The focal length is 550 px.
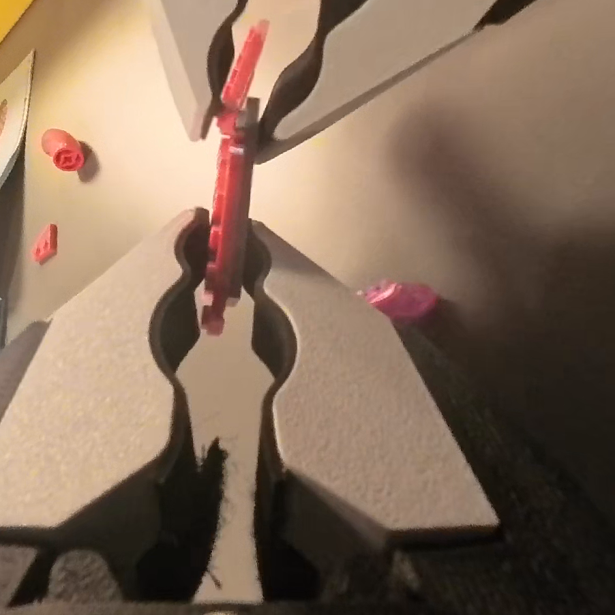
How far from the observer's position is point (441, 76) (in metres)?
0.16

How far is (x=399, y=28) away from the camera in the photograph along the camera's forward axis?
0.10 m

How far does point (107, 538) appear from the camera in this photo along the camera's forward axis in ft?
0.21

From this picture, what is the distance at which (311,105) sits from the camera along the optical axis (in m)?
0.11

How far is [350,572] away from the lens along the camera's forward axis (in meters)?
0.06

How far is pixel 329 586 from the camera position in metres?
0.08

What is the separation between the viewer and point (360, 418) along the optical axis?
81 millimetres
